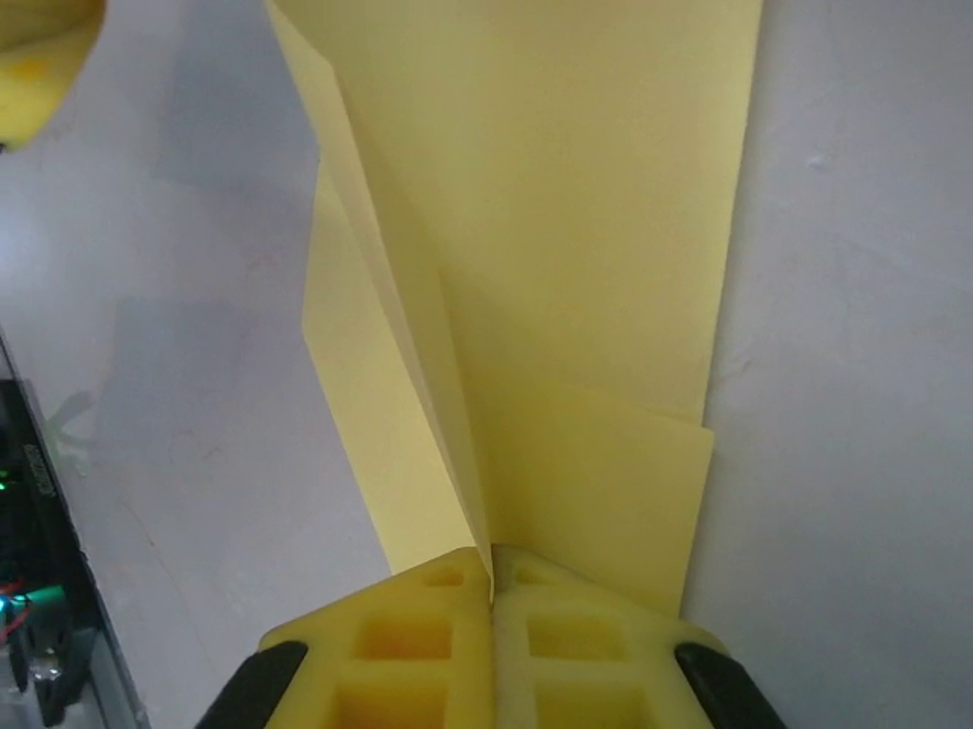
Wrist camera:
Along the gripper's own axes, the paper at <532, 158> is offset from the fingertips by 0.6 centimetres right, 5.9 centimetres up and 3.1 centimetres forward.
